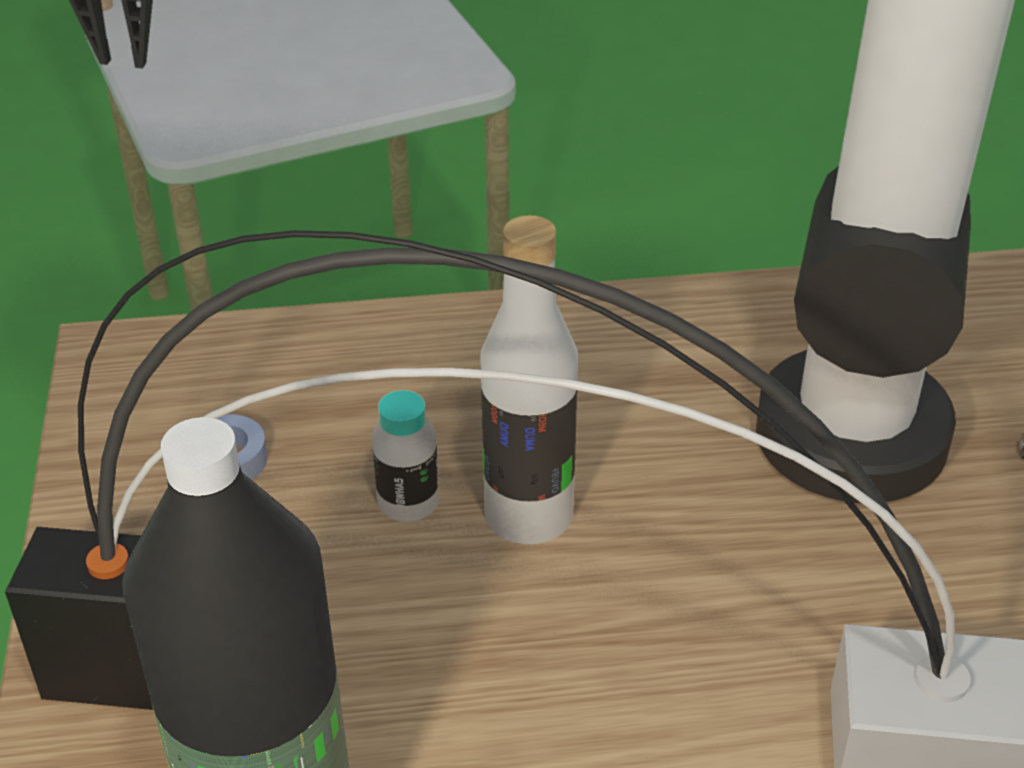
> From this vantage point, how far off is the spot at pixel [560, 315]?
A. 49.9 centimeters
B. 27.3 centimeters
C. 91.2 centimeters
C
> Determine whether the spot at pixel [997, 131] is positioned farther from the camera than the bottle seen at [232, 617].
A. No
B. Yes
B
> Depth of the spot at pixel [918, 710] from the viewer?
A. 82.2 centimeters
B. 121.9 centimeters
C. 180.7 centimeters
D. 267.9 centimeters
A
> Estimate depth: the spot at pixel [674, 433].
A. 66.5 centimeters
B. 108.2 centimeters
B
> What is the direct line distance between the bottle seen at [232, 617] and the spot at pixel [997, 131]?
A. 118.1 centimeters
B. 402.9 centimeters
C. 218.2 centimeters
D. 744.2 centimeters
C
